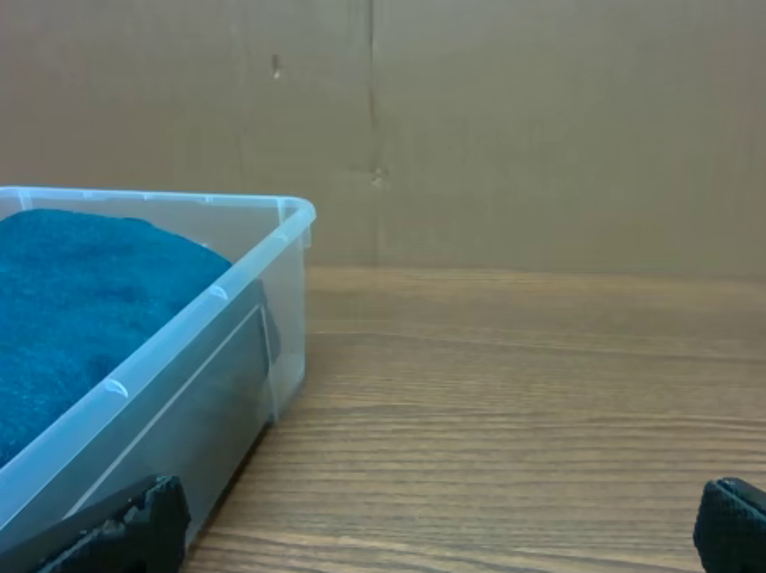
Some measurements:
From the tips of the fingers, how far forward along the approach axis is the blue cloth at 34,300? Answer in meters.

0.201 m.

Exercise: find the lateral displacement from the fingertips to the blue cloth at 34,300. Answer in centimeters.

22.4 cm to the left to line up with the blue cloth at 34,300.

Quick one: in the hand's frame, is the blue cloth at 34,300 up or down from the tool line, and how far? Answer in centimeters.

For the arm to point straight at the blue cloth at 34,300, its up/down shift in the tool frame is 5.2 cm down.

